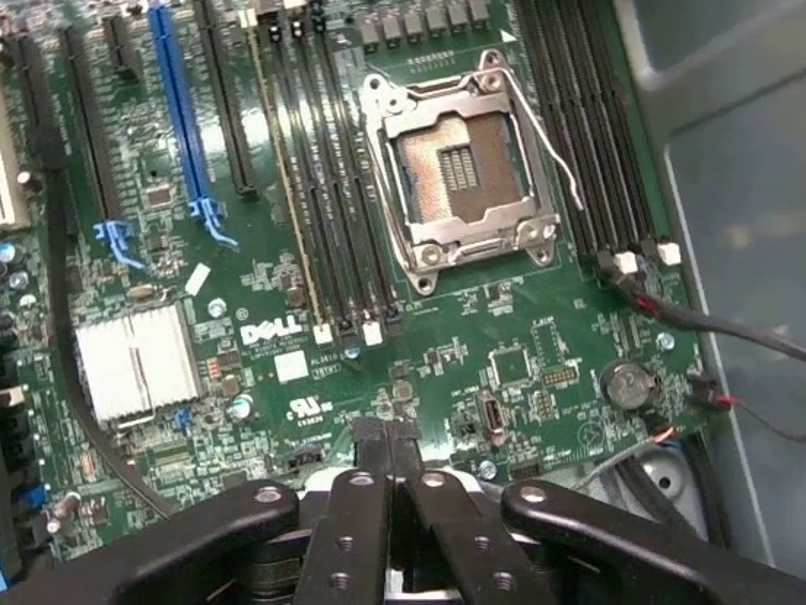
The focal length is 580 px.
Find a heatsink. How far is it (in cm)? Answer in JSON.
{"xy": [139, 364], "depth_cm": 24.4}
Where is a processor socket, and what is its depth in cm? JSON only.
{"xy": [460, 174], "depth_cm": 26.2}
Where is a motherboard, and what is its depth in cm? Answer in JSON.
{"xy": [346, 136], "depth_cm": 26.0}
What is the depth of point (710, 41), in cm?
22.1
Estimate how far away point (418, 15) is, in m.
0.26
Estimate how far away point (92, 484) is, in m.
0.25
